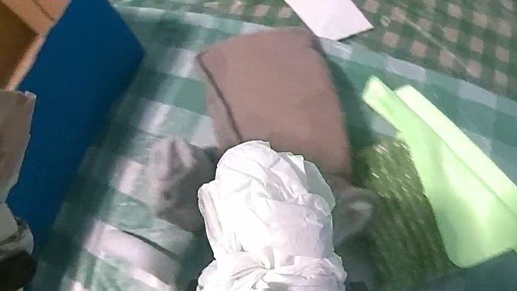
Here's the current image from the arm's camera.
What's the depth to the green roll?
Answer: ~248 millimetres.
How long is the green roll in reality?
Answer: ~105 millimetres.
